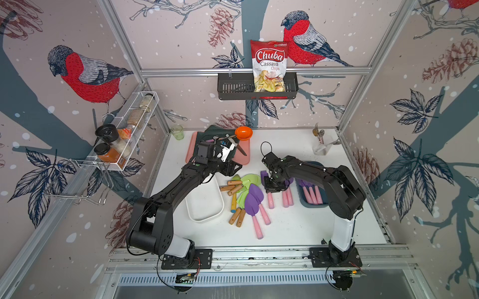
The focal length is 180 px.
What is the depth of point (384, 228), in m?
0.85
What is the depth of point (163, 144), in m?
1.22
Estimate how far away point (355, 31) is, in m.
0.83
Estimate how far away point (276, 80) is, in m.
0.88
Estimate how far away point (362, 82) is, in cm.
99.8
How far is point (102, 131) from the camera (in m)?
0.63
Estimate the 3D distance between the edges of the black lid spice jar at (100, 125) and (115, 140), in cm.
7.5
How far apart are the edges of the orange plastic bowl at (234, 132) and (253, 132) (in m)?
0.12
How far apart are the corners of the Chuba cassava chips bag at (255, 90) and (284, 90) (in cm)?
14.2
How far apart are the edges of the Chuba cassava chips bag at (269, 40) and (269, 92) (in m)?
0.23
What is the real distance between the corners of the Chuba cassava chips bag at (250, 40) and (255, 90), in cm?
22.7
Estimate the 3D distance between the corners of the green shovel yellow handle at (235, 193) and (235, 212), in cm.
9.5
